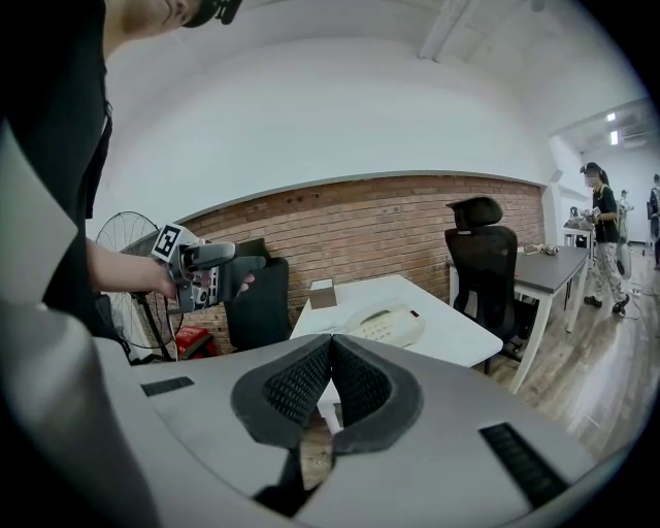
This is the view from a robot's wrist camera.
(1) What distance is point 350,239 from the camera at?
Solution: 1.065 m
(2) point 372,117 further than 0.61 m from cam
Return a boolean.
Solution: true
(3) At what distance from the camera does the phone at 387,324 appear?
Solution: 0.420 m
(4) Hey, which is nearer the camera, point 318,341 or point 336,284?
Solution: point 318,341
